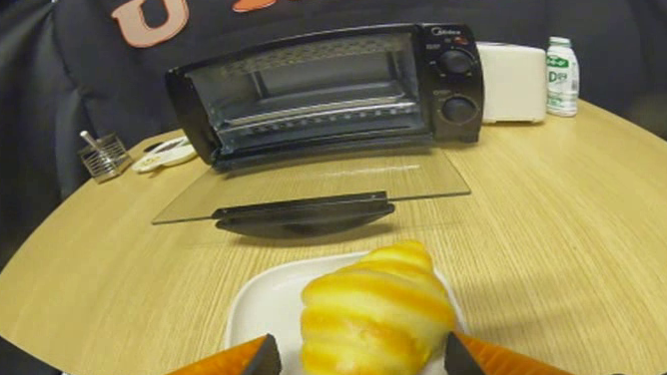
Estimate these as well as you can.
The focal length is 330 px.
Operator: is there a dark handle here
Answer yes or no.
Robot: yes
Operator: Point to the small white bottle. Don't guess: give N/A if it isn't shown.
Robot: <562, 76>
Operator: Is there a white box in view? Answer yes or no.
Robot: yes
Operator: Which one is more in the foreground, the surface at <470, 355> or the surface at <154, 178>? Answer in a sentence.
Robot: In this photo, of the surface at <470, 355> and the surface at <154, 178>, the one closer to the camera is the surface at <470, 355>.
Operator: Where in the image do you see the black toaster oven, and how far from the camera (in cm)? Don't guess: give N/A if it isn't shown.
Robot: <454, 84>, 31.4 centimetres
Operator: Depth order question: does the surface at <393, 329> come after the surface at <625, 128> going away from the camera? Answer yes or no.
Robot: no
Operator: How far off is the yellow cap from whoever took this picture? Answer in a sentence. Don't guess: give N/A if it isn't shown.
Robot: N/A
